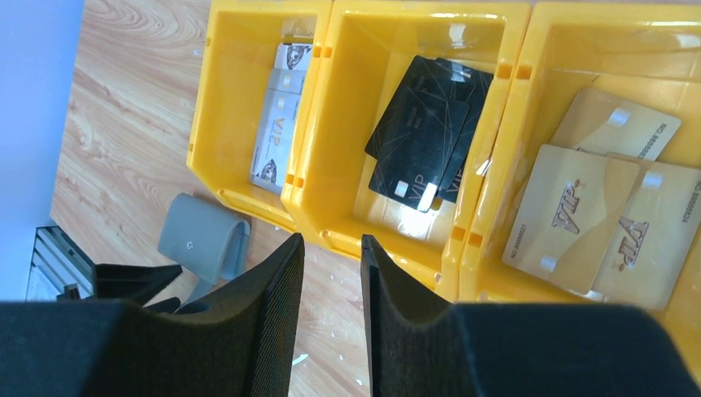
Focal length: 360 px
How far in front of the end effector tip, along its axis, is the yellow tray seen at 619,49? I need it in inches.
3.7 inches
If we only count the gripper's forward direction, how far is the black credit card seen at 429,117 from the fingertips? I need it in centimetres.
13.3 centimetres
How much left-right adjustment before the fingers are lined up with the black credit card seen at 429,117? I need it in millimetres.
right: 66 millimetres
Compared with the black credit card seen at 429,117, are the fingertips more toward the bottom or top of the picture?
bottom
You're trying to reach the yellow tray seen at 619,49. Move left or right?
right
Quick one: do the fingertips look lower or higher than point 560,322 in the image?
higher
